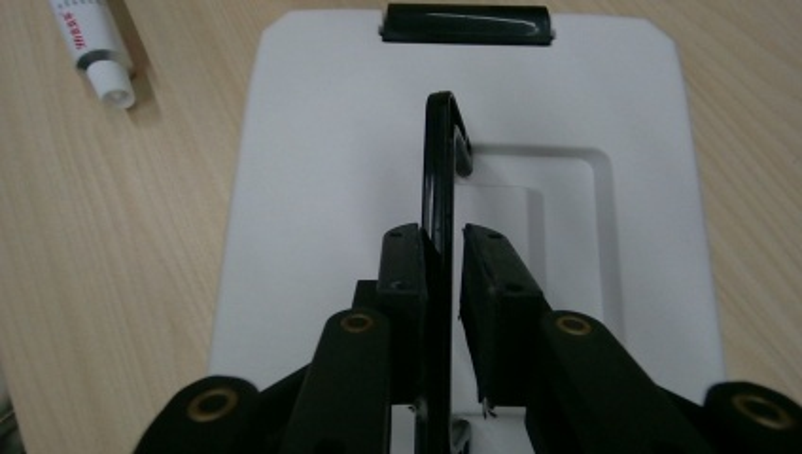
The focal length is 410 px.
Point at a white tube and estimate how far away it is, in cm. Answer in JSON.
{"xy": [84, 19], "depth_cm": 18.0}
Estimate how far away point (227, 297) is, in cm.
14.3
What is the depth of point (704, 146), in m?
0.18
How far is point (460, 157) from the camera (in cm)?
13.8
